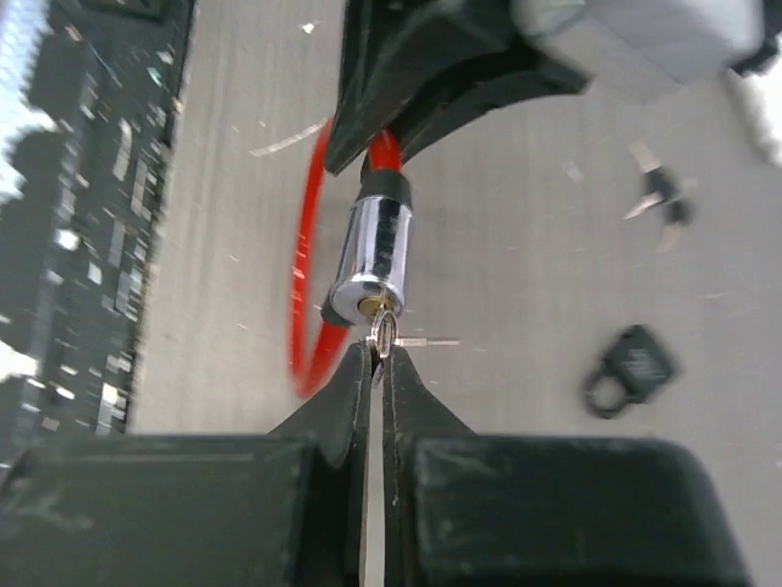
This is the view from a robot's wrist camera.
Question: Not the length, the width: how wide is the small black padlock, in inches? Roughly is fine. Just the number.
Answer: 2

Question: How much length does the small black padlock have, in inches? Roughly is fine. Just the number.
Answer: 3

